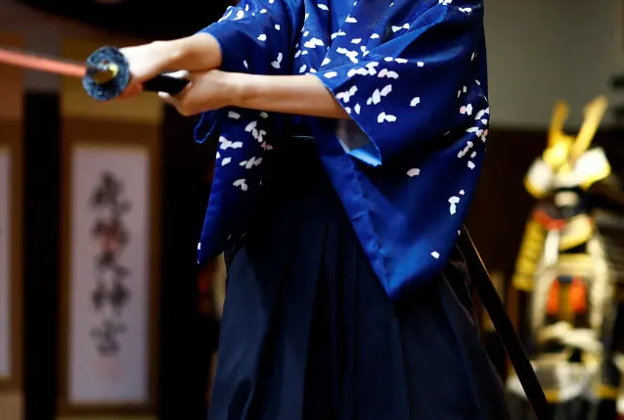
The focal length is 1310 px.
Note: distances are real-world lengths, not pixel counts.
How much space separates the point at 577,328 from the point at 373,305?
3.84 meters

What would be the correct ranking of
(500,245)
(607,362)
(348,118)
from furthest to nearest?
(500,245)
(607,362)
(348,118)

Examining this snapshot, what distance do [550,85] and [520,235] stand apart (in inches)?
31.4

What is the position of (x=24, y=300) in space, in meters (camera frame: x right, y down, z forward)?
(-1.29, 0.40, 5.92)

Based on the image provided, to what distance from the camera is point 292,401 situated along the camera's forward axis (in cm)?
160

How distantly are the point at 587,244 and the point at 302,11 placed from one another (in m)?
3.81

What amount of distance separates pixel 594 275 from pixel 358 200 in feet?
12.6

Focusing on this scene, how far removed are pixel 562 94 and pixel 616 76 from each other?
0.31 meters

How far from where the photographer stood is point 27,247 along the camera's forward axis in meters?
5.95

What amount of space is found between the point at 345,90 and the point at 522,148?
16.9ft

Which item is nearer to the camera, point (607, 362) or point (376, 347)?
point (376, 347)

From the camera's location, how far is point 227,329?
1684 millimetres

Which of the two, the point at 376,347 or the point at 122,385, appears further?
the point at 122,385

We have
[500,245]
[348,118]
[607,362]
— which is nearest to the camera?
[348,118]

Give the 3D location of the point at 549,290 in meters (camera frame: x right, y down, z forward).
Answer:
(0.97, 0.33, 5.39)

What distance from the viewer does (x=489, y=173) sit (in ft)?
21.4

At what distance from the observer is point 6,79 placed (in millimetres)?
5807

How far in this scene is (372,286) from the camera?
1.64 metres

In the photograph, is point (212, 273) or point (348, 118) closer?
point (348, 118)

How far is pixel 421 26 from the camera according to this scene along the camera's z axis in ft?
5.35

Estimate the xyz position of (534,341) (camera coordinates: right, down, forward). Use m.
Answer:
(0.94, 0.55, 5.54)

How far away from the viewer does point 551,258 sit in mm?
5402

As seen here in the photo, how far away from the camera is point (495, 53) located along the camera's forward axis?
6.60 meters
